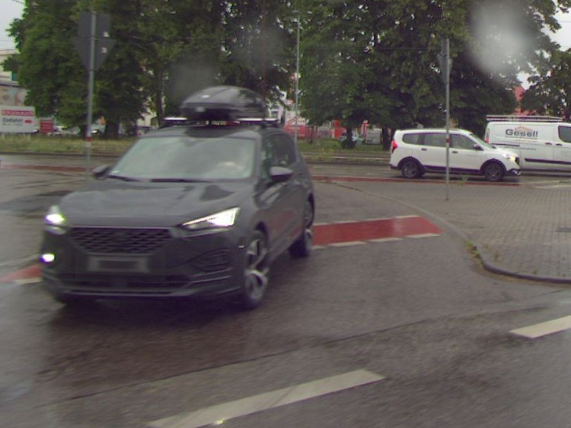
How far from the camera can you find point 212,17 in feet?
196

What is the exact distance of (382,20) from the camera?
50.6 meters

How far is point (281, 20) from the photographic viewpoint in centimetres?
6366

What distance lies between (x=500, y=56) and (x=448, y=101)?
326 inches

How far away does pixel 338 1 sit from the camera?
1971 inches

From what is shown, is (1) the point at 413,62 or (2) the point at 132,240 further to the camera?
(1) the point at 413,62

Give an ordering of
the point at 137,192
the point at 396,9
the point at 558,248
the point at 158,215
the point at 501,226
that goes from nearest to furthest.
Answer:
the point at 158,215 → the point at 137,192 → the point at 558,248 → the point at 501,226 → the point at 396,9

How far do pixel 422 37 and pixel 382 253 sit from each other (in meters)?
39.2

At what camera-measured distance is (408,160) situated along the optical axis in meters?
24.2

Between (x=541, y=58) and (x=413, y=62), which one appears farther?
(x=541, y=58)

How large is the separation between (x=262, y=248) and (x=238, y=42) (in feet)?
197

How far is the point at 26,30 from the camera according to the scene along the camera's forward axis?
202 feet

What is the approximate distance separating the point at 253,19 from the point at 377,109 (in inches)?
847

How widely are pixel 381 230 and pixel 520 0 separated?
42.7m

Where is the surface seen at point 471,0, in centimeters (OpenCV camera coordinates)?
(1273, -1404, 4788)

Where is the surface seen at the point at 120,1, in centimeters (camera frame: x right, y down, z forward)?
(-1249, -1571, 5720)

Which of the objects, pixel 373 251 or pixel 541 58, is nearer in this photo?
pixel 373 251

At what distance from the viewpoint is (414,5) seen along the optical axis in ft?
156

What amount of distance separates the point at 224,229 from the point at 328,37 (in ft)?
151

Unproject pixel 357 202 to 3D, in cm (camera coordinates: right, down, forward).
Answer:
(160, -23, 1596)

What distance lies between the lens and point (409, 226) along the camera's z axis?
12.1 metres

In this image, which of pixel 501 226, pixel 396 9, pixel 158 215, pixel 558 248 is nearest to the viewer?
pixel 158 215

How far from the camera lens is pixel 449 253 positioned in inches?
364
